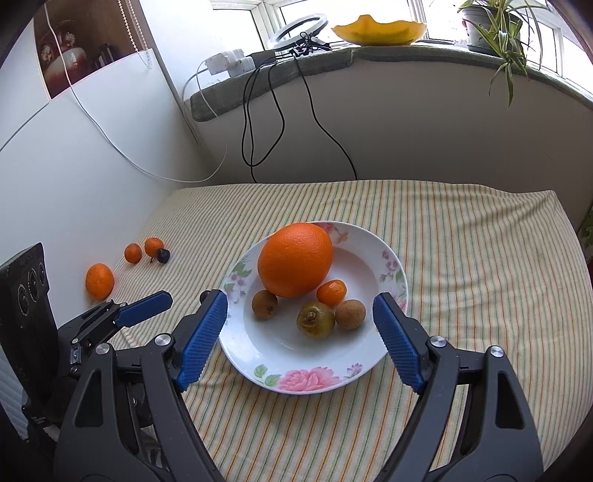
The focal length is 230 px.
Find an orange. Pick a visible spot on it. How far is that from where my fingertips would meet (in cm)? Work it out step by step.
Where the fingertips would meet: at (300, 297), depth ≈ 12.9 cm
Orange: at (295, 258), depth ≈ 18.9 cm
Ahead = object depth - fingertip depth = 18.9 - 12.9 = 6.0 cm
Right of the fingertips ≈ -0.3 cm
Down from the fingertips ≈ -1.7 cm
Distance = √(ahead² + right² + down²) = √(6.0² + (-0.3)² + (-1.7)²) = 6.2 cm
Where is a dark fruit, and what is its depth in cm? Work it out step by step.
Position in the image: (264, 303)
Edges: (252, 299), (275, 310)
Size in pixels = √((275 - 252)² + (310 - 299)²) = 25 px
Actual size ≈ 2.4 cm
Distance = focal length · actual size / size in pixels = 230 · 2.4 / 25 = 22.1 cm
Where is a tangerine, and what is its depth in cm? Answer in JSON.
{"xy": [332, 291], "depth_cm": 19.5}
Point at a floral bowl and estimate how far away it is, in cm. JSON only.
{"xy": [270, 352], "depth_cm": 18.3}
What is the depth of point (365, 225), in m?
0.274
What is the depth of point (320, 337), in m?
0.174
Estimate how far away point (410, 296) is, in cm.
19.5
